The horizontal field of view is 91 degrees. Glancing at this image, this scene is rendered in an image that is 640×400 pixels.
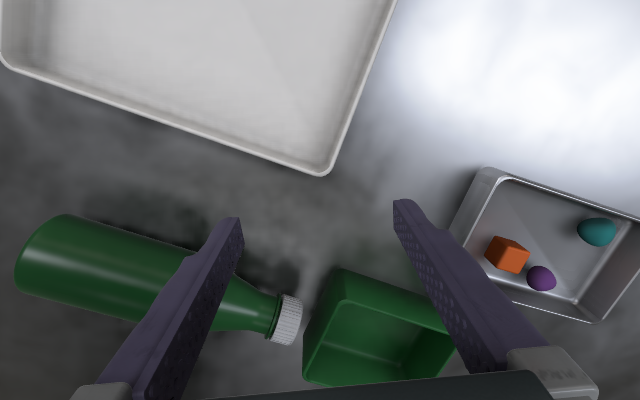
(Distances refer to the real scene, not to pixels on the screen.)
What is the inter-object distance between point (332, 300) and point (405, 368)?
0.12 metres

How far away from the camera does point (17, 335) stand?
0.881ft

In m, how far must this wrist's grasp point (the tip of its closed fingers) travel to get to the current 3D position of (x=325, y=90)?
0.09

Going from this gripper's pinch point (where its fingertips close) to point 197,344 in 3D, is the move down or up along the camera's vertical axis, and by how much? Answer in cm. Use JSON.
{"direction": "down", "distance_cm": 3.5}

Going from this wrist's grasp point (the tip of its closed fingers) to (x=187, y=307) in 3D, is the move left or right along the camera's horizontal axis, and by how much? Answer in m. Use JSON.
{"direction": "left", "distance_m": 0.041}

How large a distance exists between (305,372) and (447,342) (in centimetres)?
11.1

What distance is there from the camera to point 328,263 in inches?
10.04

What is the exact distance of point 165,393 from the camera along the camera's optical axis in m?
0.08

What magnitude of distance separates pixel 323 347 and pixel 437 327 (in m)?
0.10

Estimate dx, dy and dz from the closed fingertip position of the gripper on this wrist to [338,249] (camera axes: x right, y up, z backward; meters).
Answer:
(0.016, -0.028, -0.083)

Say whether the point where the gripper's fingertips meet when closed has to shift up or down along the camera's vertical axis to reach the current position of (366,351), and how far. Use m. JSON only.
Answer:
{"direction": "down", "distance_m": 0.125}

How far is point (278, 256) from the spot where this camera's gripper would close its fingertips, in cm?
9.5

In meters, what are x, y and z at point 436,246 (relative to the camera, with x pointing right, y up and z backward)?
(0.043, -0.017, -0.116)

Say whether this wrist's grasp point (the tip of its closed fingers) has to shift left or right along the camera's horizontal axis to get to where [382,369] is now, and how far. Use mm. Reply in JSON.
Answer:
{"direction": "right", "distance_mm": 57}

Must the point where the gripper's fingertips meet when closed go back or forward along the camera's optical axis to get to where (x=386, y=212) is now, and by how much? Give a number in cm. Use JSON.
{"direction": "forward", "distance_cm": 7.4}

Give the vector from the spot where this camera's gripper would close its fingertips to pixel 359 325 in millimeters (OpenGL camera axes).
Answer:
(36, -97, -105)

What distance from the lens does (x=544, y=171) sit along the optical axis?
0.23 m

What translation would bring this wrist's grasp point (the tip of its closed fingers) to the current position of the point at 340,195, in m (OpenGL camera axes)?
(0.017, 0.015, -0.068)

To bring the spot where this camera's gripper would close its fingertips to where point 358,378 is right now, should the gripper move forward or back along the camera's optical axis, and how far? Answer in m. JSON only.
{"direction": "forward", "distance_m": 0.090}

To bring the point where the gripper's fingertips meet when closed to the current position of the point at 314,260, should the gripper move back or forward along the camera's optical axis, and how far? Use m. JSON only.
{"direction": "forward", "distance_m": 0.086}
